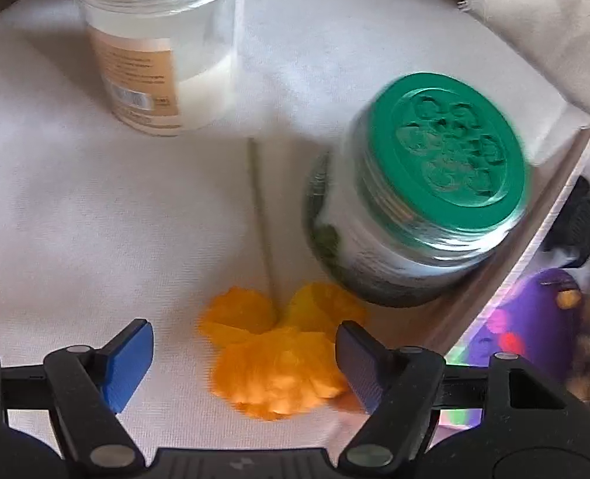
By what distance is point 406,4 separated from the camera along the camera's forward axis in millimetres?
281

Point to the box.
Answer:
(521,268)

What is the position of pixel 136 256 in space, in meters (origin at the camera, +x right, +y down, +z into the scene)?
(-0.074, 0.008, 0.195)

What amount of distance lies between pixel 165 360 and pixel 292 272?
0.071 m

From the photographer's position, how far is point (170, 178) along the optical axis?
0.210 meters

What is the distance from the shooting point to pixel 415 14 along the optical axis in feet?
0.913

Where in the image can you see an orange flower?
(273, 356)

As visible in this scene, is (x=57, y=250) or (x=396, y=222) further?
(x=57, y=250)

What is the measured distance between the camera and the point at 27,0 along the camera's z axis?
0.779 ft

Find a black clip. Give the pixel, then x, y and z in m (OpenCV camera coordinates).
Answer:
[576, 222], at (0.164, -0.008, 0.213)

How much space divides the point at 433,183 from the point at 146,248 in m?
0.131

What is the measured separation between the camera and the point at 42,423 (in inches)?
6.05

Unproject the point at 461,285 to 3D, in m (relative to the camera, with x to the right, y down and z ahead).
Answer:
(0.071, 0.019, 0.175)

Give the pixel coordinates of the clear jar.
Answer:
(159, 18)

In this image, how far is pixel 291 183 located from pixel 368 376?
0.133 metres

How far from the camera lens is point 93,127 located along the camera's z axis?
0.213 m

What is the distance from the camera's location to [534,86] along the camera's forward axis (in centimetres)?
27.3

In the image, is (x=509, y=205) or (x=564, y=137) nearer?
(x=509, y=205)

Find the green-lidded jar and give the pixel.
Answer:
(422, 193)

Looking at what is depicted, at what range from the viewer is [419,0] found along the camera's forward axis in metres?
0.286

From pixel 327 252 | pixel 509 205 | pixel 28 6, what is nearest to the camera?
pixel 509 205

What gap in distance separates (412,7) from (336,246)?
21.5cm
